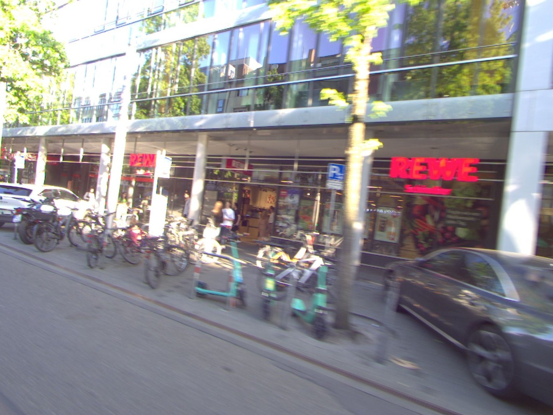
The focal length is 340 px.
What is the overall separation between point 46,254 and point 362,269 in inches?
362

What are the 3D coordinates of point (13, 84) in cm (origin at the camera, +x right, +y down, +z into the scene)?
(-962, -432, 1287)

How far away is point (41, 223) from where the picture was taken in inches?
341

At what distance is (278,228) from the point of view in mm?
14507

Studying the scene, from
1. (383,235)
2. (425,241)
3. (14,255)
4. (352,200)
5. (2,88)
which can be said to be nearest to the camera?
(352,200)

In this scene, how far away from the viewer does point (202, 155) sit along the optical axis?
13.0 meters

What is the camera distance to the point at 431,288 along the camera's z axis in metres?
5.15

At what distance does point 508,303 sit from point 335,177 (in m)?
5.88

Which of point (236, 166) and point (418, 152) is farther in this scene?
point (236, 166)

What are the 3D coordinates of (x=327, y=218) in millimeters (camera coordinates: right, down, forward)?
(2027, 399, 13337)

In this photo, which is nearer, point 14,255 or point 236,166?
point 14,255

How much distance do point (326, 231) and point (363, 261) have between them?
1873mm

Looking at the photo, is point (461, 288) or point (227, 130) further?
point (227, 130)

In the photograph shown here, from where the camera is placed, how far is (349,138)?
5.39 m

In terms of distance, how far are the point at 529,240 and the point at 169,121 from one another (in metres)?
12.0

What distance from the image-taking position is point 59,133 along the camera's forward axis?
18.1 metres

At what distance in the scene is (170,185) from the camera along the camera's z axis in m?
18.4

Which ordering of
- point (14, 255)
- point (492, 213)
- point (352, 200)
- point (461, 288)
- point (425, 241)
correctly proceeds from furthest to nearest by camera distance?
1. point (425, 241)
2. point (492, 213)
3. point (14, 255)
4. point (352, 200)
5. point (461, 288)

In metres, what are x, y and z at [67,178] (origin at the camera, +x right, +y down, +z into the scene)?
(-15.67, -2.06, 26.03)

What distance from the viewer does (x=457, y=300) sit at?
444cm

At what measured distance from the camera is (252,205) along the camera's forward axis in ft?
87.5

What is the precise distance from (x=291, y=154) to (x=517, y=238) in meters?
8.50

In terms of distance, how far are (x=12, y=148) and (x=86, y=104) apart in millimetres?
13609
